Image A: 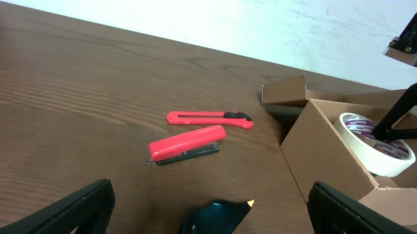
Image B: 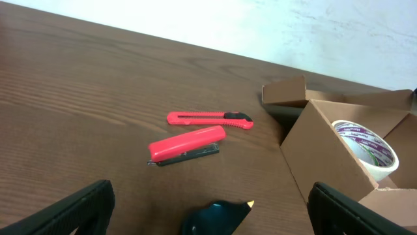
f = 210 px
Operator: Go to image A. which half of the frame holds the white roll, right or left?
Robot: right
